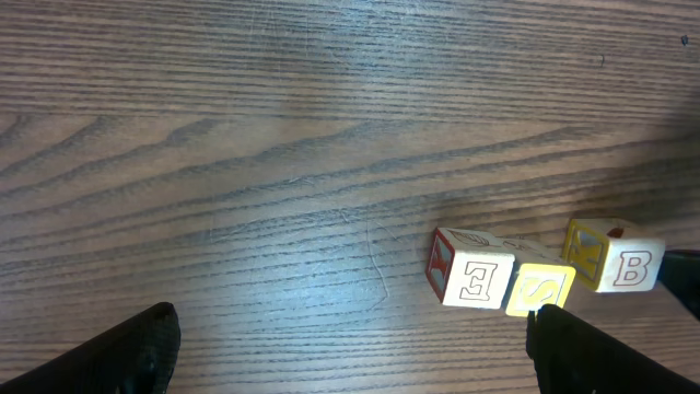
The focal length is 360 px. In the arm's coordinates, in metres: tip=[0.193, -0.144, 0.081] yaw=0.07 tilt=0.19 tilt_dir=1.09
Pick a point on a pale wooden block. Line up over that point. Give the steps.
Pale wooden block: at (470, 266)
Where the gripper would land: (331, 211)
Offset right in the picture ≈ 0.064 m
Offset up in the picture ≈ -0.019 m
Picture right, in the arm's axes = (cos(yaw), sin(yaw)) = (cos(0.07), sin(0.07)) = (0.998, 0.070)
Picture up, in the arm's axes = (-sin(yaw), cos(yaw)) = (-0.070, 0.998)
Move = offset right × picture right + offset up × picture up = 0.064 × (0.998, 0.070) + (-0.019) × (-0.070, 0.998) = (0.065, -0.014) m
Target = tip + move = (0.193, -0.144) + (0.065, -0.014) = (0.258, -0.158) m
Distance to move = √(0.065² + (-0.014)²) = 0.066 m
Lined up to begin with (within 0.02 m)? 0.066 ≥ 0.02, so no
